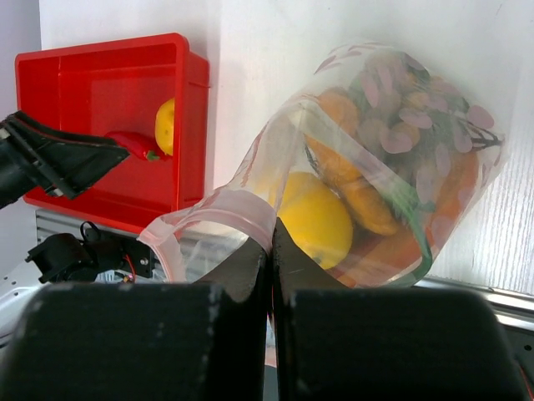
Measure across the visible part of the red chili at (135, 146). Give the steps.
Actual size ~ 3.6 cm
Endpoints: (133, 154), (141, 134)
Size in the image = sqrt((141 - 133)**2 + (154 - 134)**2) = 22 px
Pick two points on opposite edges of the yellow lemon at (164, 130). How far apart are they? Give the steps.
Actual size ~ 6.9 cm
Endpoints: (164, 103), (164, 152)
Size in the image = 152 - 103 = 49 px
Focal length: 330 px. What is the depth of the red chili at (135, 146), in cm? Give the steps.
Depth = focal length * actual size / size in the image = 330 * 3.6 / 22 = 54.0 cm
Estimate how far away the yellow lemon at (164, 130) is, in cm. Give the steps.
Depth = focal length * actual size / size in the image = 330 * 6.9 / 49 = 46.5 cm
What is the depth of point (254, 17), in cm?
48.4
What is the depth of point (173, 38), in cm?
41.0
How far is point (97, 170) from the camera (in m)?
0.383
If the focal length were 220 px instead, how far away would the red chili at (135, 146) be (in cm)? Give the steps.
Depth = focal length * actual size / size in the image = 220 * 3.6 / 22 = 36.0 cm
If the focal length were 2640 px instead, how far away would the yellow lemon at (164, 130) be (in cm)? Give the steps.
Depth = focal length * actual size / size in the image = 2640 * 6.9 / 49 = 371.8 cm
